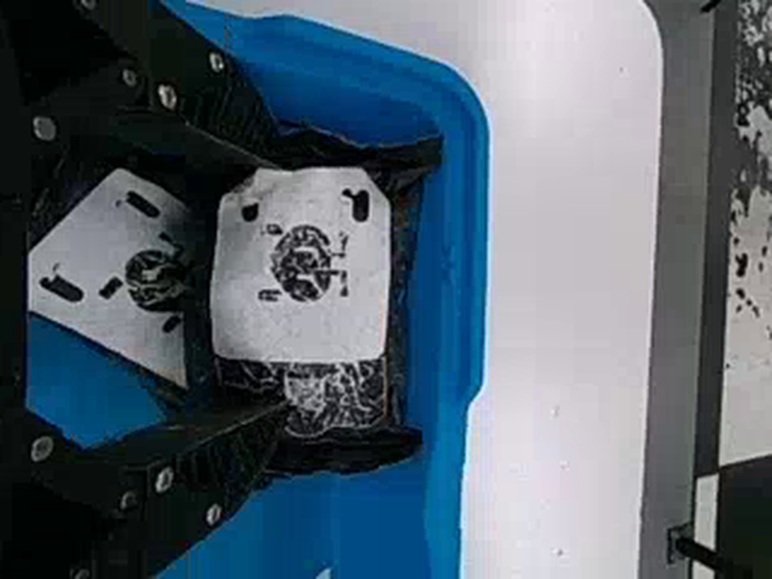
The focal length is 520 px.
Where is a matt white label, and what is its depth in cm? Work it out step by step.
Position in the image: (300, 283)
Opposite edges: (300, 172), (300, 360)
Span in pixels = 360 - 172 = 188 px
True span ≈ 6.1 cm
Depth = focal length · true span / span in pixels = 520 · 6.1 / 188 = 16.9 cm
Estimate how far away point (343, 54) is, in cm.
16.6
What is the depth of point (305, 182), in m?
0.17
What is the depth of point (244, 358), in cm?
17.1
